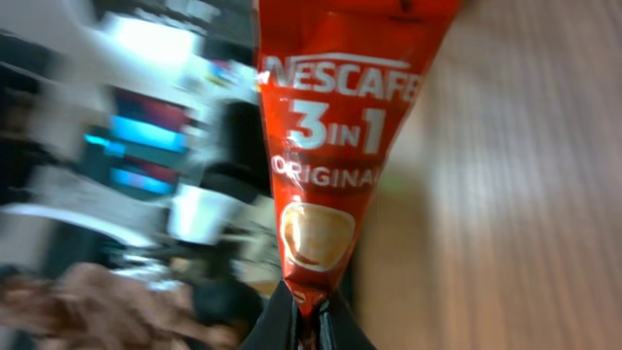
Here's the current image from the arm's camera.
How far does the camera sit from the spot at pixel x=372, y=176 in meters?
0.062
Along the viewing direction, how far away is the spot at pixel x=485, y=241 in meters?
0.198
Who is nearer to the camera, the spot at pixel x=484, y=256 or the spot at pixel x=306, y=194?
spot at pixel x=306, y=194
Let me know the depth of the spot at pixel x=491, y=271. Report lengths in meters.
0.190
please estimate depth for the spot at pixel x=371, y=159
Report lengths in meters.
0.060
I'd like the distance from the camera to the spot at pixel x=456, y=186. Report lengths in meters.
0.230
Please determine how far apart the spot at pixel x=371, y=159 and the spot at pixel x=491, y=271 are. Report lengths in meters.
0.175
